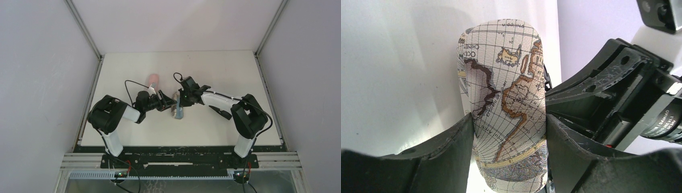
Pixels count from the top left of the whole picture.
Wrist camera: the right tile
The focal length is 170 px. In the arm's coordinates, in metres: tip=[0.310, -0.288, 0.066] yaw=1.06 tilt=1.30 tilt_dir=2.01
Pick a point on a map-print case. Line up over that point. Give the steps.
Map-print case: at (506, 101)
Going straight down, the gripper lands at: (458, 115)
Gap right in the picture: about -0.022 m (measured parallel to the ground, though from here the point appears right of the landing spot)
Gap up in the picture: about 0.015 m
Picture right, in the arm's axes = (cos(yaw), sin(yaw)) = (cos(1.06), sin(1.06)) = (0.489, 0.872)
Picture up, in the arm's axes = (-sin(yaw), cos(yaw)) = (-0.872, 0.489)
Move = gap right * picture right + gap up * picture up = -0.022 * (0.489, 0.872) + 0.015 * (-0.872, 0.489) = (-0.024, -0.012) m
Target = tip + move = (0.310, -0.288) + (-0.024, -0.012) = (0.286, -0.300) m
Length of the move = sqrt((-0.024)^2 + (-0.012)^2) = 0.027 m
Lined up to begin with (within 0.02 m)? 0.027 >= 0.02, so no
